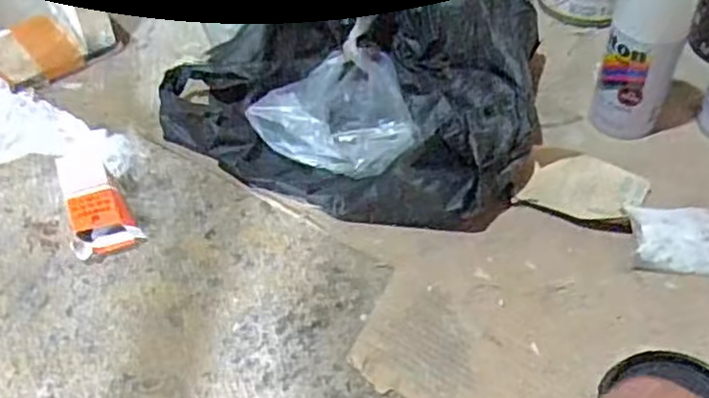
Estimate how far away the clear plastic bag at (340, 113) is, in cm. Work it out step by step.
Edges: (263, 141), (392, 62)
Real size: about 15.3 cm
Apparent size = sqrt((392 - 263)^2 + (141 - 62)^2) = 151 px
Focal length: about 710 px
Depth = focal length * real size / apparent size = 710 * 15.3 / 151 = 71.9 cm
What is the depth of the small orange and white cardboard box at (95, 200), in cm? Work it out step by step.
Edges: (76, 152), (109, 254)
Real size: about 9.8 cm
Apparent size = sqrt((109 - 76)^2 + (254 - 152)^2) = 107 px
Depth = focal length * real size / apparent size = 710 * 9.8 / 107 = 65.0 cm
